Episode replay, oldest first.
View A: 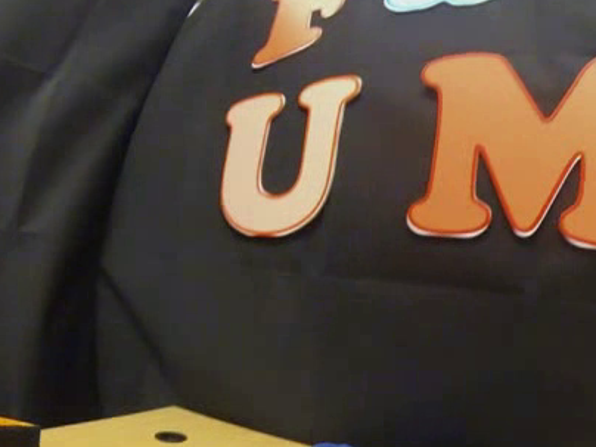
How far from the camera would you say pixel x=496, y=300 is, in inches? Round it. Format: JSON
{"result_in": 20}
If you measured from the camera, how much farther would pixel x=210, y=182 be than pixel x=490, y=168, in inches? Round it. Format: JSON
{"result_in": 13}
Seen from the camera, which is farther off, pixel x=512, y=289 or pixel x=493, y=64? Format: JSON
{"result": "pixel x=493, y=64"}
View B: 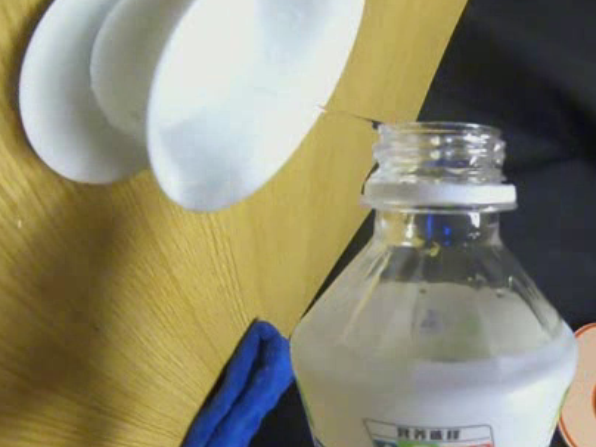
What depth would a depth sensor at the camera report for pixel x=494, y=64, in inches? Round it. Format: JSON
{"result_in": 30}
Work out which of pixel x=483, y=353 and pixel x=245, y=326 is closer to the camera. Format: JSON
{"result": "pixel x=483, y=353"}
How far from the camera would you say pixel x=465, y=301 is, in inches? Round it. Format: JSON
{"result_in": 3}
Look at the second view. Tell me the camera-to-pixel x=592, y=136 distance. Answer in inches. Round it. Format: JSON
{"result_in": 30}
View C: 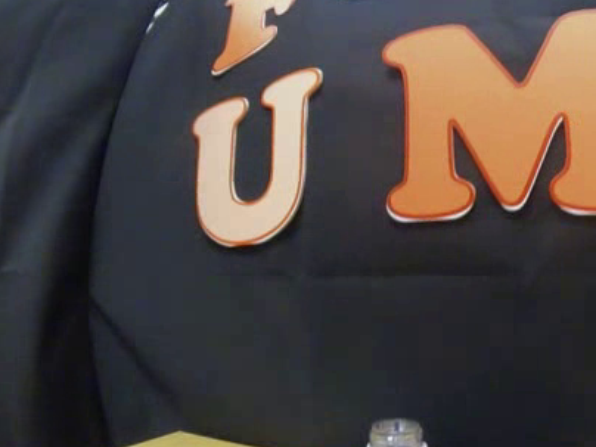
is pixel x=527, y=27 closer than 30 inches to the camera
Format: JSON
{"result": true}
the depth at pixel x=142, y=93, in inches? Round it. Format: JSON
{"result_in": 41}
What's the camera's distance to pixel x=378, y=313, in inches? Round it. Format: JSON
{"result_in": 22}
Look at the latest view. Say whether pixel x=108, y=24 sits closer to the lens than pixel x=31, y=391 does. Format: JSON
{"result": false}
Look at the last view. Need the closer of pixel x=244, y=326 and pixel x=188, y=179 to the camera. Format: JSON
{"result": "pixel x=244, y=326"}
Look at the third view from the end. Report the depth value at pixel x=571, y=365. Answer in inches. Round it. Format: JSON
{"result_in": 18}
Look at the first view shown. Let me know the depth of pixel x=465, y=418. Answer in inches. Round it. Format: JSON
{"result_in": 20}
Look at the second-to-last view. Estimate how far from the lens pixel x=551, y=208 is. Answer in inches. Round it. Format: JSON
{"result_in": 27}
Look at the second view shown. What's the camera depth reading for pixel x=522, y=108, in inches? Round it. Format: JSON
{"result_in": 31}
